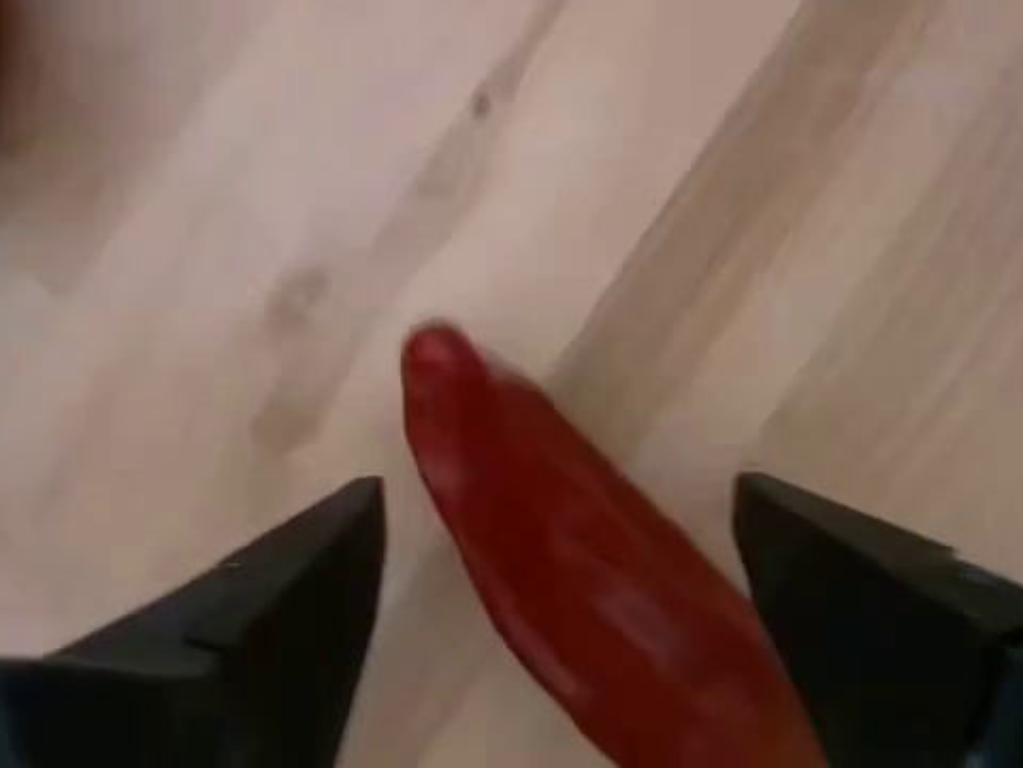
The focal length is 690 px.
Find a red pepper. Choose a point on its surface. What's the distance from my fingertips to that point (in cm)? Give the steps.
Where the fingertips would meet: pixel (555, 512), depth ≈ 11.0 cm
Red pepper: pixel (625, 621), depth ≈ 12.4 cm
Ahead = object depth - fingertip depth = 12.4 - 11.0 = 1.4 cm
Right of the fingertips ≈ 1.4 cm
Down from the fingertips ≈ 2.2 cm
Straight-line distance = √(ahead² + right² + down²) = √(1.4² + 1.4² + 2.2²) = 3.0 cm
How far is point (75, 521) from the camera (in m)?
0.149
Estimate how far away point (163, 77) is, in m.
0.144
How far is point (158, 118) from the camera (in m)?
0.144
